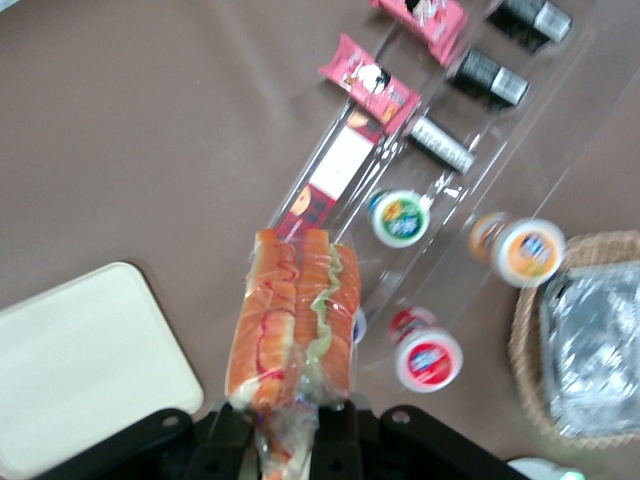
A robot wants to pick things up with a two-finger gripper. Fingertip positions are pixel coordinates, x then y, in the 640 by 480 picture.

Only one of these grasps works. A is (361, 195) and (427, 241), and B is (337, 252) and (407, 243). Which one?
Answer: A

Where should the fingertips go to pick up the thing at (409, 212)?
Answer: [[377, 246], [415, 185]]

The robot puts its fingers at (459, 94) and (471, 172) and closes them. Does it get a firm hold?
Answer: No

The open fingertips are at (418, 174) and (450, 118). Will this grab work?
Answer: Yes

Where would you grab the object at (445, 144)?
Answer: [[419, 166], [449, 125]]

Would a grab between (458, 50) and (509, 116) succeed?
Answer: Yes

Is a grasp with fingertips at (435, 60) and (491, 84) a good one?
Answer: No

